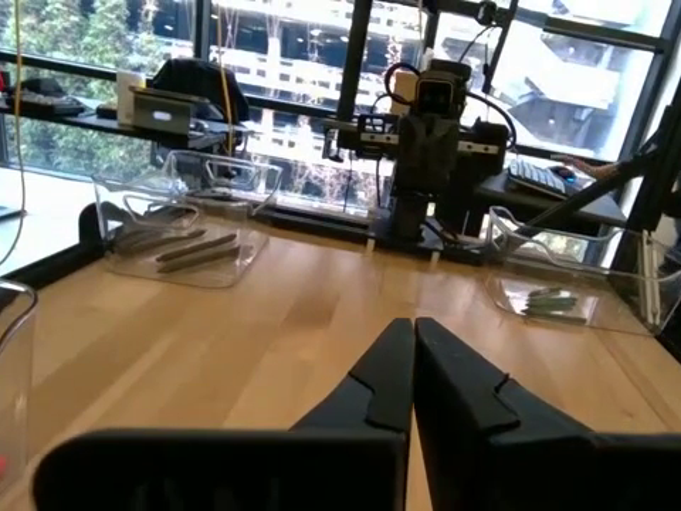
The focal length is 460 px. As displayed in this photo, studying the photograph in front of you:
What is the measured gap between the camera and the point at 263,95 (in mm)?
3130

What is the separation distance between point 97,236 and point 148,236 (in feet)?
0.210

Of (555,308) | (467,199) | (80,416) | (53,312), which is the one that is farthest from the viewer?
(467,199)

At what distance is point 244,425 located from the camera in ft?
1.096

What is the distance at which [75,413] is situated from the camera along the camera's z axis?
326mm

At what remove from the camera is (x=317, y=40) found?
117.38 inches

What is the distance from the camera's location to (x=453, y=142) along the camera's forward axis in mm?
545

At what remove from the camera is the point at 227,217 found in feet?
1.978

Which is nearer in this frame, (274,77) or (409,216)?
(409,216)

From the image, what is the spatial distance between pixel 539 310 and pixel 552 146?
3130 mm

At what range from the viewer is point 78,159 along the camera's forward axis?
3.061 metres

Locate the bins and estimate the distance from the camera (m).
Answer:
[129,213], 0.576 m

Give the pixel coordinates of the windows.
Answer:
[85,40]

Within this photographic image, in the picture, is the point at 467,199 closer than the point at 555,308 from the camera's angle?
No

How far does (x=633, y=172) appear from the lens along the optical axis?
2.251ft

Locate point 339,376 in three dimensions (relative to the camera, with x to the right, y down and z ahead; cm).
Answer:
(0.0, 10.6, 40.3)

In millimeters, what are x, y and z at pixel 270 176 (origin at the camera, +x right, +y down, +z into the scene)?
(-116, -132, 784)

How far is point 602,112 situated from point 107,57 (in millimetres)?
3386

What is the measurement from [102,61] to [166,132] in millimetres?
1701
